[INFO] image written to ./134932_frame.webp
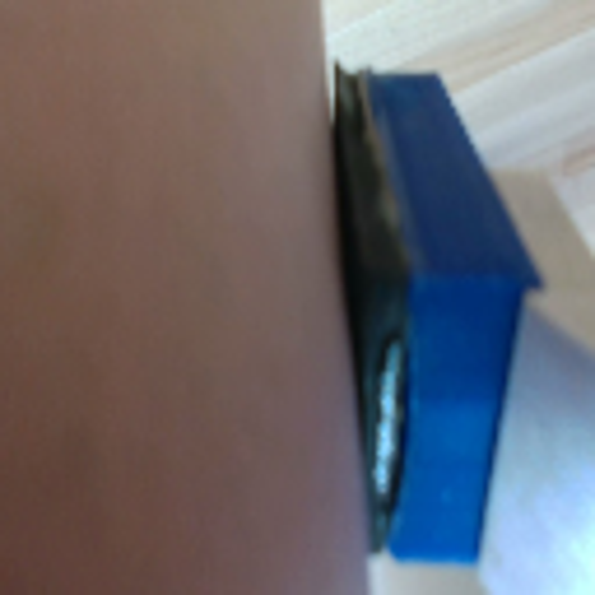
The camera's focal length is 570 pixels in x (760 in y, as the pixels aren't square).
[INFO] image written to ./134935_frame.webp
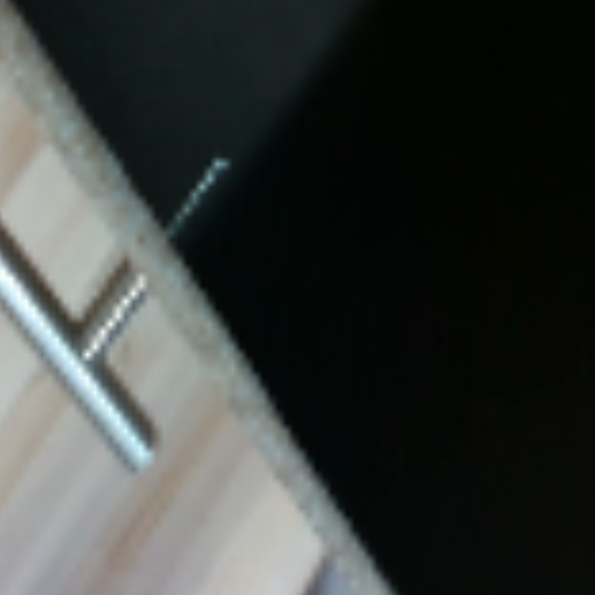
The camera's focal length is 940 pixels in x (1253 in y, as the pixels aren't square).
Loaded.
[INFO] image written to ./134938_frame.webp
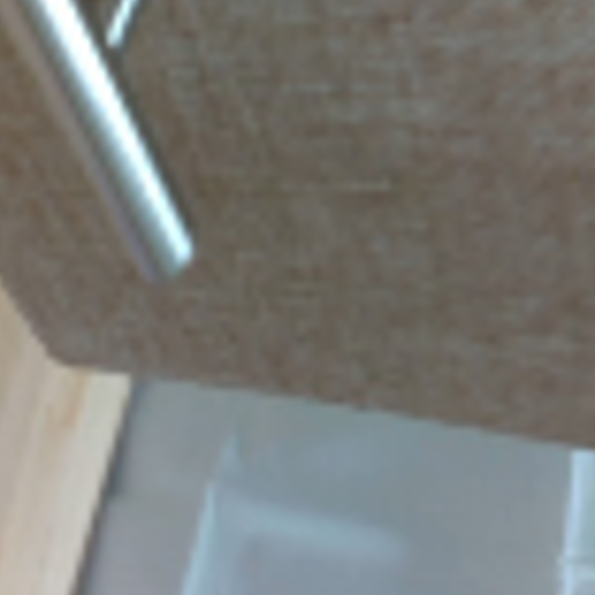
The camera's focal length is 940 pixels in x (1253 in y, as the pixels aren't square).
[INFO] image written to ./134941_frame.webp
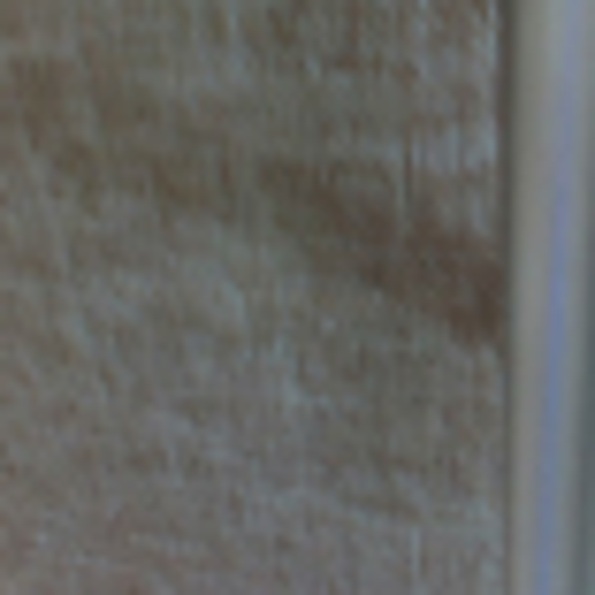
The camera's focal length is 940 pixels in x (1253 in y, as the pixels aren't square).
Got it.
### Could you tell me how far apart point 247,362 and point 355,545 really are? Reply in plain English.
Going straight from point 247,362 to point 355,545 covers 1.1 inches.

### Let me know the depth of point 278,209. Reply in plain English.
The depth of point 278,209 is 4.0 inches.

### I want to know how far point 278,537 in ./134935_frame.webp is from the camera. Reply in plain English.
The camera sees point 278,537 in ./134935_frame.webp at a depth of 28.8 inches.

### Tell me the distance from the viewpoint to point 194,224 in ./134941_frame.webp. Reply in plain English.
The distance from the camera to point 194,224 in ./134941_frame.webp is 4.1 inches.

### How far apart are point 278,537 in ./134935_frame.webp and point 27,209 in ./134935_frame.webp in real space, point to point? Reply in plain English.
The distance of point 278,537 in ./134935_frame.webp from point 27,209 in ./134935_frame.webp is about 11.4 inches.

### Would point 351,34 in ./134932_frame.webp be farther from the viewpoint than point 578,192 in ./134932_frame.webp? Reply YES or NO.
NO

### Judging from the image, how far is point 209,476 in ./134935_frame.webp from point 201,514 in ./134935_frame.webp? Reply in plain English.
The distance of point 209,476 in ./134935_frame.webp from point 201,514 in ./134935_frame.webp is about 0.9 inches.

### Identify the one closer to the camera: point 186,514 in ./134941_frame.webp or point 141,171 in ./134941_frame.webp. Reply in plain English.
Between point 186,514 in ./134941_frame.webp and point 141,171 in ./134941_frame.webp, the one more in the foreground is point 141,171 in ./134941_frame.webp.

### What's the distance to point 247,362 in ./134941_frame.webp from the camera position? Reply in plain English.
The distance between the lens and point 247,362 in ./134941_frame.webp is 4.5 inches.

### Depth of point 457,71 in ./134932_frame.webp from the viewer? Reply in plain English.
Relative to the camera, point 457,71 in ./134932_frame.webp sits at a depth of 16.0 inches.

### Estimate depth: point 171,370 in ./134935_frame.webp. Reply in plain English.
The photo places point 171,370 in ./134935_frame.webp at a depth of 25.7 inches.

